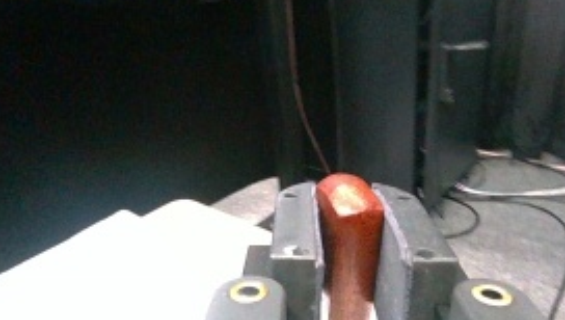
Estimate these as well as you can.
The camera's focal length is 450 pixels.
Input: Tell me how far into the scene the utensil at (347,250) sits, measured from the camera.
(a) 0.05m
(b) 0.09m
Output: b
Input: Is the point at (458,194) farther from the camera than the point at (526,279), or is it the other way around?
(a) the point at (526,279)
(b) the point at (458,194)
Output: b
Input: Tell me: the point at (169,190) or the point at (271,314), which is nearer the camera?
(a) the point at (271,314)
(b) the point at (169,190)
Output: a
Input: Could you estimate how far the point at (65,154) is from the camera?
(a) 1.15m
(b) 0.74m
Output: a
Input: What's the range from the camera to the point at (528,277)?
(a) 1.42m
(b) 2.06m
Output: a
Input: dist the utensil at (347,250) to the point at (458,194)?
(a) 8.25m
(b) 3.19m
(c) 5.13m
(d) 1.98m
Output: d
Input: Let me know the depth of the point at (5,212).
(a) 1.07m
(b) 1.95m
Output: a
